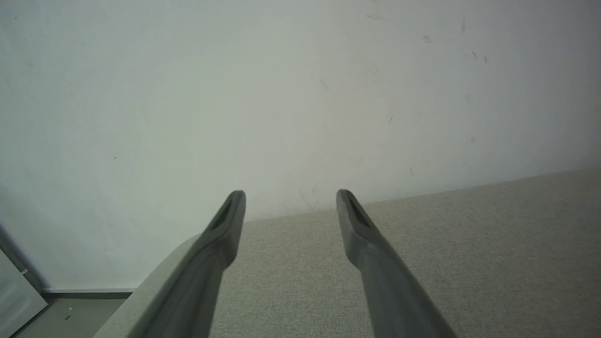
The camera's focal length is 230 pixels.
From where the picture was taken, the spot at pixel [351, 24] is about 38.2 cm away.
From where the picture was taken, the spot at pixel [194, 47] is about 43.4 cm away.
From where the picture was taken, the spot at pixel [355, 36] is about 38.9 cm away.
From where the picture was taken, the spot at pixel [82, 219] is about 69.3 cm away.
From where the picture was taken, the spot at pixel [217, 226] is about 8.4 cm away.
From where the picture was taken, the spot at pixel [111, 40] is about 45.1 cm away.
